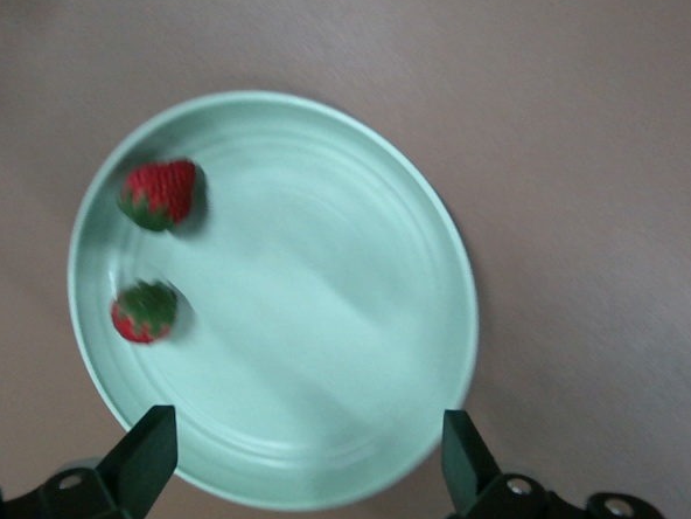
Locate a plate and estimate the distance from the camera (inches). (Use 'none' if it's out of view.) (312, 329), 9.0 inches
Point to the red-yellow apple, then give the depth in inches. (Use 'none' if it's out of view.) none
Please give distance of the surface at (30, 360) from the surface at (656, 251). 13.5 inches.
